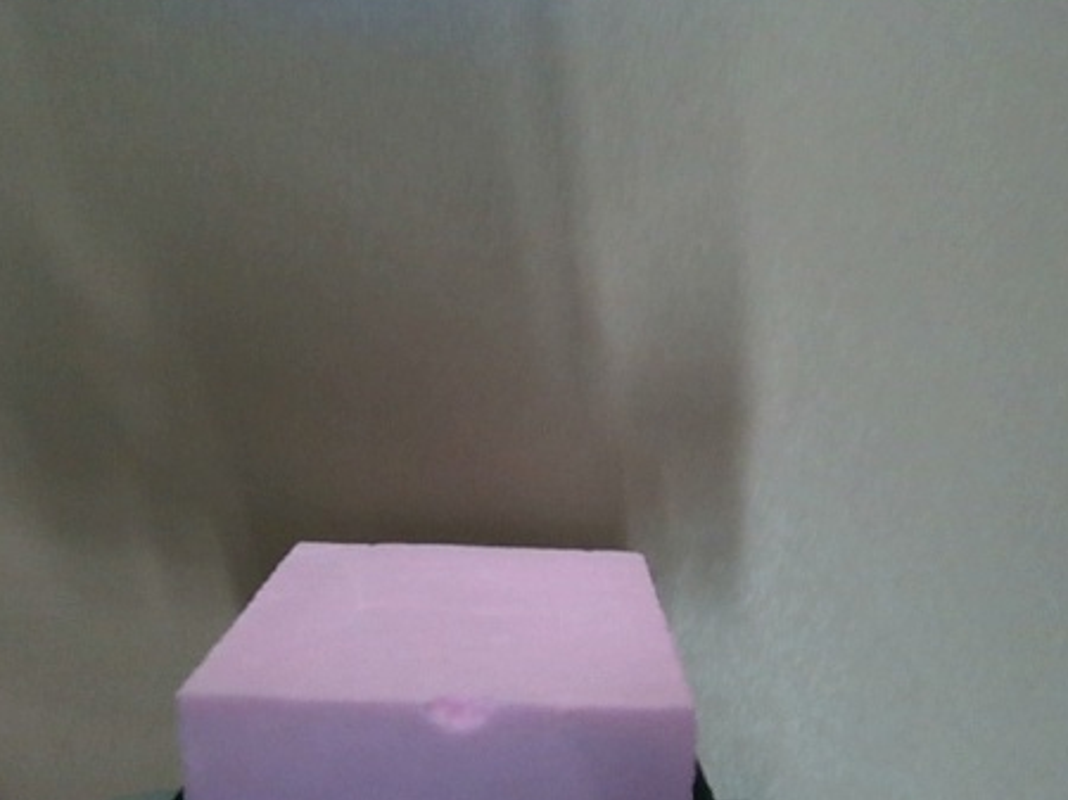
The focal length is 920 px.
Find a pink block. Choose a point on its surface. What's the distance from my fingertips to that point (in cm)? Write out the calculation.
Where the fingertips would meet: pixel (462, 778), depth ≈ 16.4 cm
Pink block: pixel (442, 739), depth ≈ 11.0 cm
Ahead = object depth - fingertip depth = 11.0 - 16.4 = -5.4 cm
Right of the fingertips ≈ 0.1 cm
Down from the fingertips ≈ -2.5 cm
Total distance = sqrt(ahead^2 + right^2 + down^2) = sqrt((-5.4)^2 + 0.1^2 + (-2.5)^2) = 6.0 cm
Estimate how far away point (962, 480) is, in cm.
16.7
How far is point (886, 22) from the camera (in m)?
0.150
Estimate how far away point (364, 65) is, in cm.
15.4
